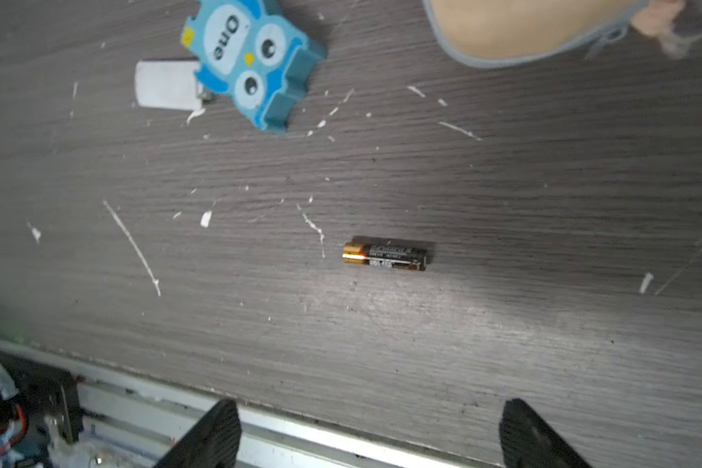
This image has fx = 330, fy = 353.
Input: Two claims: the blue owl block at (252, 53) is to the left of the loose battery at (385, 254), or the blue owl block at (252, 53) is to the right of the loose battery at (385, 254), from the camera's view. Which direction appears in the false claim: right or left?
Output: right
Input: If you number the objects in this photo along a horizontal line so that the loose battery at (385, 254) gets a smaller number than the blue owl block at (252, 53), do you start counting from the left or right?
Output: right
